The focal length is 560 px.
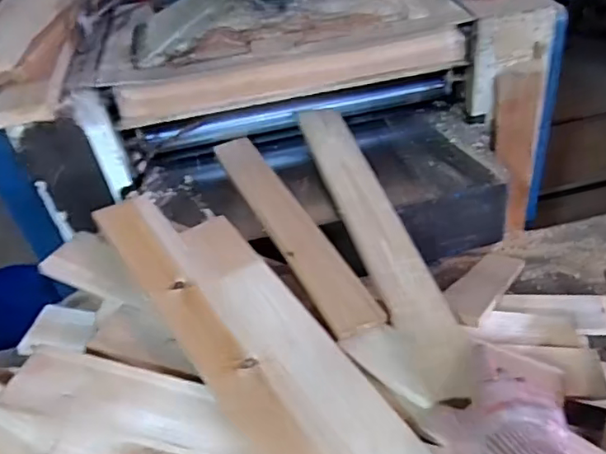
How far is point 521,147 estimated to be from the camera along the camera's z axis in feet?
3.098

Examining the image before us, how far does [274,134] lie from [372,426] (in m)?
0.580

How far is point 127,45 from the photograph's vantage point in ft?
2.853

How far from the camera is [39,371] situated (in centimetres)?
57.2

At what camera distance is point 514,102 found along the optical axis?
88.4cm

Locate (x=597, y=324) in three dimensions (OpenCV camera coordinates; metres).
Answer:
(0.423, 0.140, 0.781)

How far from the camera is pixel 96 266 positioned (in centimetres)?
69.4

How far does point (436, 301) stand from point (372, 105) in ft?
1.325

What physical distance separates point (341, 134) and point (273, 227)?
21.1 centimetres

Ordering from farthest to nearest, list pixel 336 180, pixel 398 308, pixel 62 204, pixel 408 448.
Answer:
pixel 62 204
pixel 336 180
pixel 398 308
pixel 408 448

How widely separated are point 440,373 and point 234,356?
0.713ft

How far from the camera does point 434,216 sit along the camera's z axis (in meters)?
0.810

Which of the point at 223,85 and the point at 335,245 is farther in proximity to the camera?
the point at 223,85

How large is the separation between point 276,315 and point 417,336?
157 mm

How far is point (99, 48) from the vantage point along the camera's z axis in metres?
0.875

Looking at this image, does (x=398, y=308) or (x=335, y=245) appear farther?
(x=335, y=245)

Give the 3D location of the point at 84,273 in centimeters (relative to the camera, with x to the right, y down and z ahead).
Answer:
(-25.6, 5.5, 69.1)

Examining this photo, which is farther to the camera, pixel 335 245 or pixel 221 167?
pixel 221 167

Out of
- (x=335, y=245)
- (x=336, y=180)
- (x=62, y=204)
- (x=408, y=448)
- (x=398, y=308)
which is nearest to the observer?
(x=408, y=448)

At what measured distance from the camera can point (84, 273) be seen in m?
0.691

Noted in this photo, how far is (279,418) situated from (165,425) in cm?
11.1

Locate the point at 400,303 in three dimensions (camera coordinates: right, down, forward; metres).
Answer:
(0.113, 0.089, 0.646)

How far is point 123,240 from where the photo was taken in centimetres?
69.6
